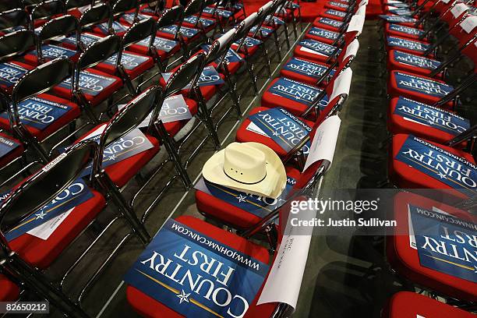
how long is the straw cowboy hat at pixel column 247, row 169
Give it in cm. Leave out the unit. 34
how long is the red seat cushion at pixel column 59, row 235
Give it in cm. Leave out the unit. 37
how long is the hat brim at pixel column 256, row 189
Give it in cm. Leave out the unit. 36
